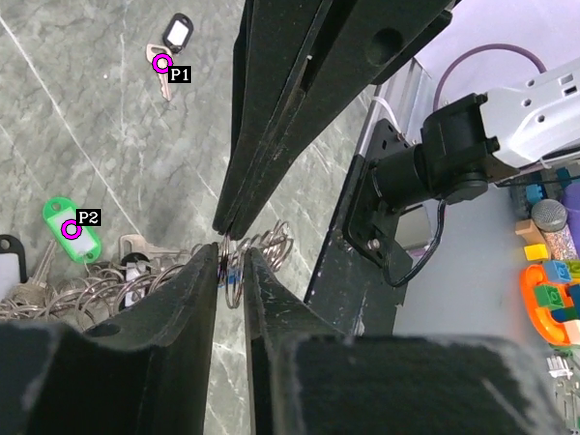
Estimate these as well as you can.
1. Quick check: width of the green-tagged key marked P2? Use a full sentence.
Width-wise, the green-tagged key marked P2 comes in at 2.3cm.
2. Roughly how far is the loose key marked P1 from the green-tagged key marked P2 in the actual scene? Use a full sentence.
The real-world distance between the loose key marked P1 and the green-tagged key marked P2 is approximately 17.1cm.
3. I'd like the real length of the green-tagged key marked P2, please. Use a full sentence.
From one end to the other, the green-tagged key marked P2 is roughly 5.0cm.
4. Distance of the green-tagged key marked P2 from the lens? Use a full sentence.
As far as I can tell, the green-tagged key marked P2 is 27.3cm from the camera.
